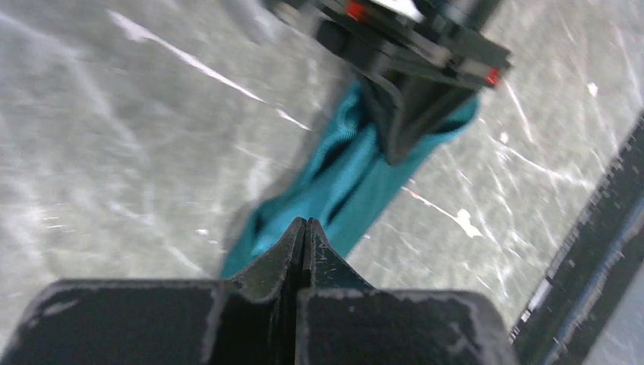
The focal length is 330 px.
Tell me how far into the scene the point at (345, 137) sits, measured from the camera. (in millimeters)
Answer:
236mm
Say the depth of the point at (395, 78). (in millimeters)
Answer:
170mm
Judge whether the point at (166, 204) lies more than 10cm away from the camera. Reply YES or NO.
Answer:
YES
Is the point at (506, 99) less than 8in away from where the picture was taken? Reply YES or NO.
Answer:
NO
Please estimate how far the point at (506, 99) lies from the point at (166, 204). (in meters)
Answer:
0.29m
